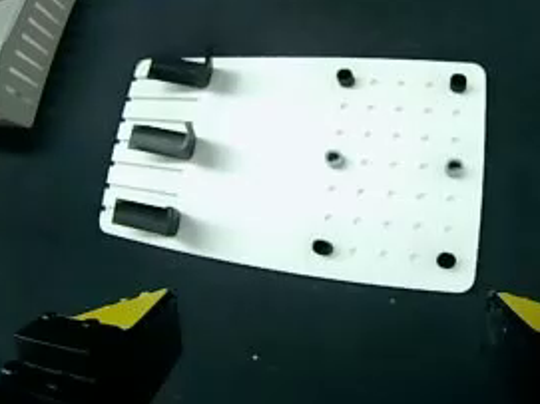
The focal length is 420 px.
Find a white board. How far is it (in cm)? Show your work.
Location: (260, 192)
Edges: (286, 271), (302, 59)
Span in pixels = sqrt((302 - 286)^2 + (271 - 59)^2) = 213 px
Actual span ≈ 15.7 cm
Distance = focal length * actual span / span in pixels = 420 * 15.7 / 213 = 31.0 cm
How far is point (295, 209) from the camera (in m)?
0.286
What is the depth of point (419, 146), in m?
0.280
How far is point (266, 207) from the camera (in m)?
0.291
